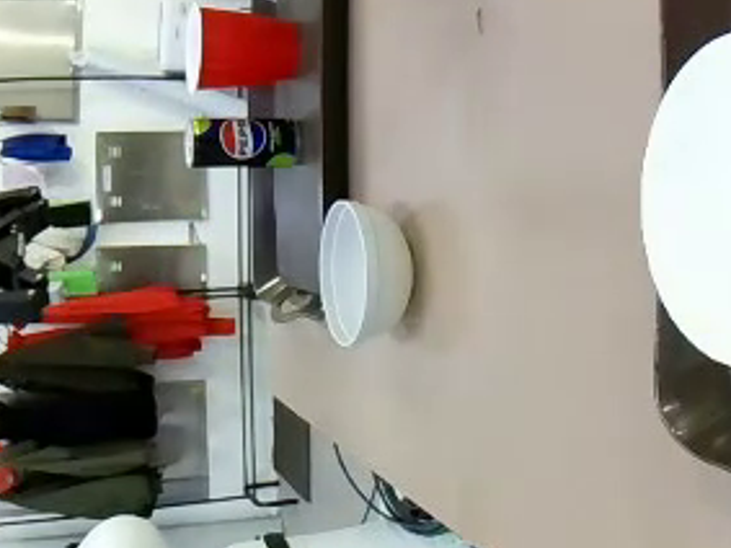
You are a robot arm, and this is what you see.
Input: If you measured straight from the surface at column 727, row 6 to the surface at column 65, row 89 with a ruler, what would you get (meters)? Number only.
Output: 4.052
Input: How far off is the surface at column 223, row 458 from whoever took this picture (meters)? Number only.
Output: 4.449
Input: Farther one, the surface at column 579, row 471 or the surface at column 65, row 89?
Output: surface at column 65, row 89
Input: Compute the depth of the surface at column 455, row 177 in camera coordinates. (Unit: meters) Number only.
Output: 0.639
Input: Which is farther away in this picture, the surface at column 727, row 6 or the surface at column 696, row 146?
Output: surface at column 727, row 6
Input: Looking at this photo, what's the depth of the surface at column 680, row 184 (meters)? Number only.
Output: 0.325
